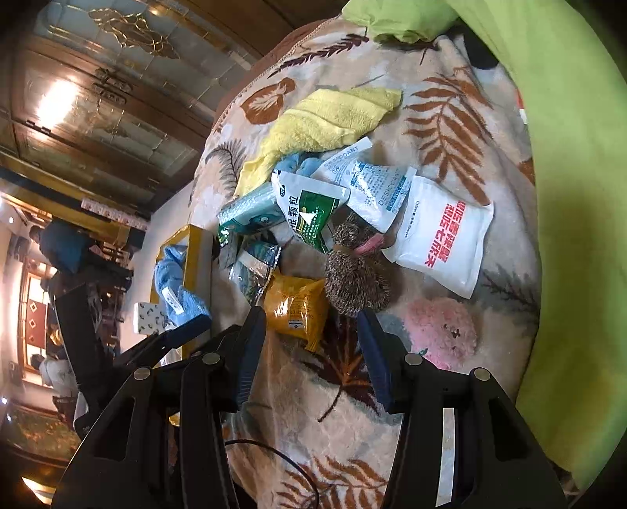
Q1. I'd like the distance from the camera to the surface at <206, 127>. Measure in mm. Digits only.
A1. 1175

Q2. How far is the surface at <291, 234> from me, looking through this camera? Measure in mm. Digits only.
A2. 257

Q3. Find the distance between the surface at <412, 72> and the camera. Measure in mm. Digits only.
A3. 207

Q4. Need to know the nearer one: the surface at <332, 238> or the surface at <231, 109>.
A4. surface at <332, 238>

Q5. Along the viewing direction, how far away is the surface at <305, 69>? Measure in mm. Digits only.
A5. 336

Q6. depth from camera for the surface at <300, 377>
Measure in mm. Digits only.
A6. 208

